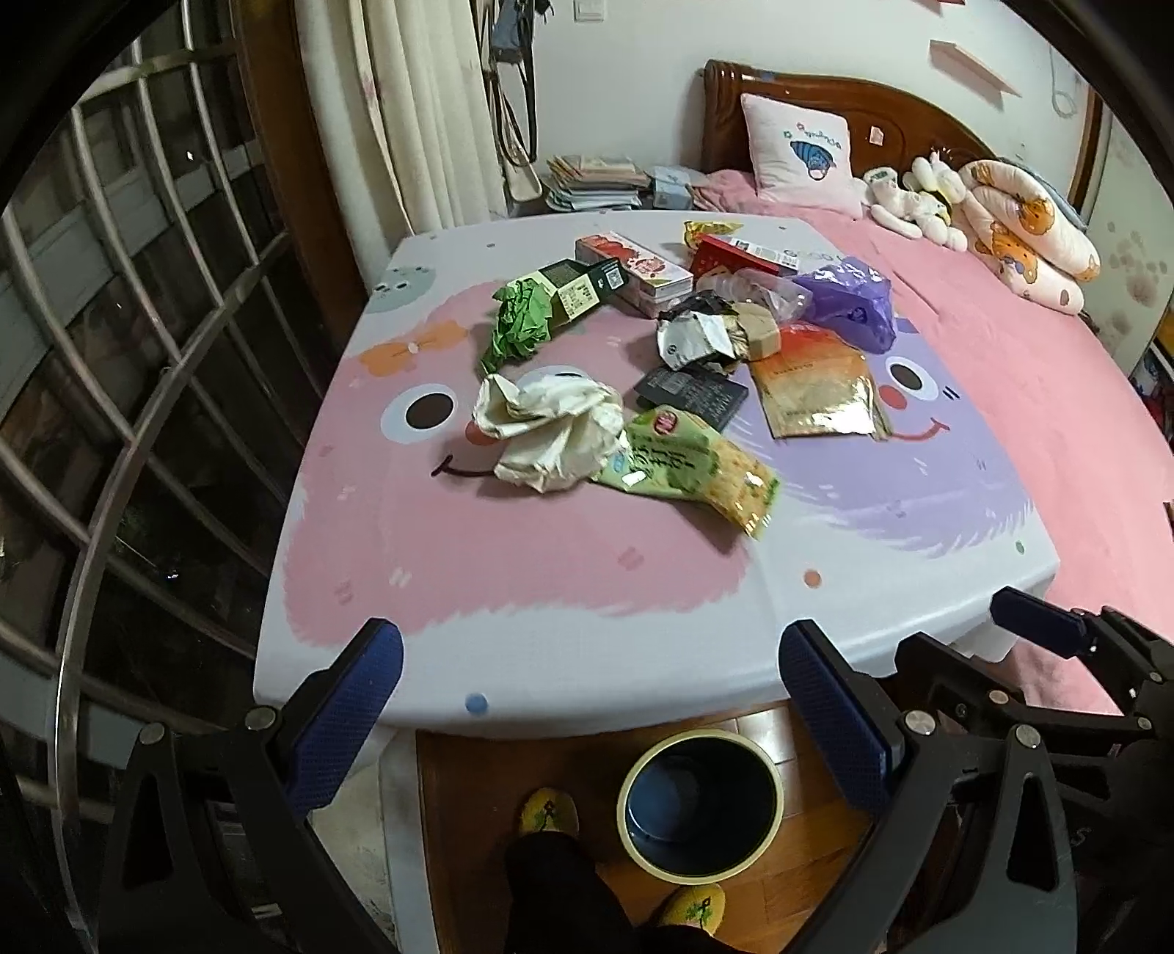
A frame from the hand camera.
Q: Quick check: how far is the purple bag located at 853,296 from the white cloth located at 560,425? (in cm)
A: 33 cm
Q: Determine whether the white cloth located at 560,425 is wider than 17 cm.
A: No
